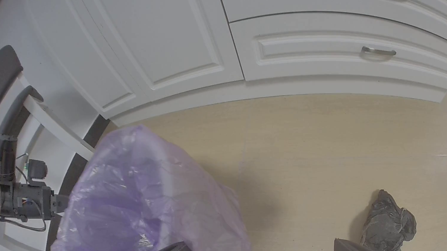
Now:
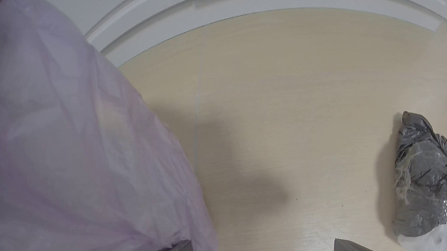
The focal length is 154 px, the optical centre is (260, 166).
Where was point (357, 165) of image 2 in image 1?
[336, 225]
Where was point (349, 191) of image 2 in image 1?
[327, 241]
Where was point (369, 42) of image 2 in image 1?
[370, 128]
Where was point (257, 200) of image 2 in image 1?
[269, 237]
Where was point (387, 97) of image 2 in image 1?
[371, 177]
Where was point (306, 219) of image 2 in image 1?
out of view
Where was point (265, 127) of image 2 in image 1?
[282, 192]
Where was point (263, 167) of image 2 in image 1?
[276, 217]
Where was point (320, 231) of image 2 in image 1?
out of view
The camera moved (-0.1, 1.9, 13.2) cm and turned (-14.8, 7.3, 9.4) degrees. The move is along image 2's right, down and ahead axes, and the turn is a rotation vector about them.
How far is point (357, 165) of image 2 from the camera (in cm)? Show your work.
Same point in image 1: (336, 225)
Lens distortion: too large to triangulate
Depth by eye: about 18.1 cm
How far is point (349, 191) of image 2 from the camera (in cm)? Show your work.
Same point in image 1: (327, 241)
Lens distortion: too large to triangulate
Depth by eye: about 17.5 cm
